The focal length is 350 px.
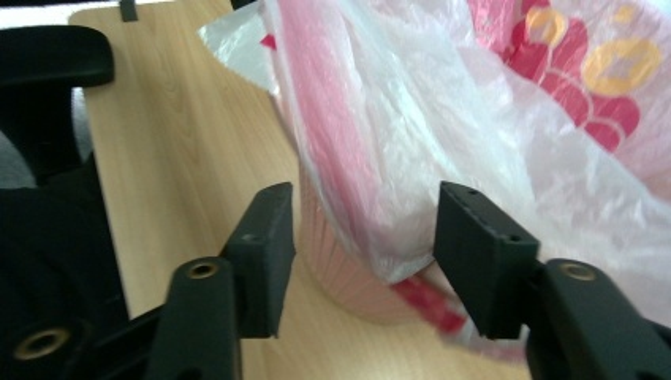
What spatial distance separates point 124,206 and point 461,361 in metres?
0.379

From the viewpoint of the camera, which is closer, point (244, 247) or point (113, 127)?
point (244, 247)

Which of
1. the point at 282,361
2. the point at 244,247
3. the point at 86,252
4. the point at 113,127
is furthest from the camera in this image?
the point at 113,127

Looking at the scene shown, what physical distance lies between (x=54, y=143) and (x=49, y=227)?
19.2 cm

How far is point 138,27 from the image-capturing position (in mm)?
485

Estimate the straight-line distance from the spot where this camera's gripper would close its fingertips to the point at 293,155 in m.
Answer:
0.324

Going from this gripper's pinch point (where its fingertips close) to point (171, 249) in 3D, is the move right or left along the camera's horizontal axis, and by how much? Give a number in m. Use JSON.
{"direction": "left", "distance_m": 0.173}

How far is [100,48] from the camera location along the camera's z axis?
1.387 ft

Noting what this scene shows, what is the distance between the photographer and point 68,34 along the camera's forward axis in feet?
1.372

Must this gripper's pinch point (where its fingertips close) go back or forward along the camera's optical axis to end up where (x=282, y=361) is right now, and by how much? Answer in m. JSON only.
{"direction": "forward", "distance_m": 0.200}

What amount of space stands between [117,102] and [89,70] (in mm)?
45

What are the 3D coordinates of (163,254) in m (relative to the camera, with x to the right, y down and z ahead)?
(-0.170, 0.064, 0.340)

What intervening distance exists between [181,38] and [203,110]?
138mm

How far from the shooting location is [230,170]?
1.316 feet

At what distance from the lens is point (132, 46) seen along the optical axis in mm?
466

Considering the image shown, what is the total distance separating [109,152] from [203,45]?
20.8cm

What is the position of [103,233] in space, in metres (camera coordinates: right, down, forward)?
(-0.255, 0.049, 0.377)

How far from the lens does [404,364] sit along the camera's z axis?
0.331 metres

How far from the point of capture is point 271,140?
433mm

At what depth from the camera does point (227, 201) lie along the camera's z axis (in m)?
0.380

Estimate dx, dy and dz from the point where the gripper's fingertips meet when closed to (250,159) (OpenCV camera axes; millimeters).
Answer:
(-110, -43, 301)

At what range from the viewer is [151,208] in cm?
36.1

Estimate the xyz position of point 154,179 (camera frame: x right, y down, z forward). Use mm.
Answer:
(-199, -11, 378)

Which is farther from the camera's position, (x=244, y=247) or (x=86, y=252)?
(x=86, y=252)

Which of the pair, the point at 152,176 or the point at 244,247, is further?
the point at 152,176

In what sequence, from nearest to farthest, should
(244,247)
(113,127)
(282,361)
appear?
1. (244,247)
2. (282,361)
3. (113,127)

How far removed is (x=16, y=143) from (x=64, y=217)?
18.9 cm
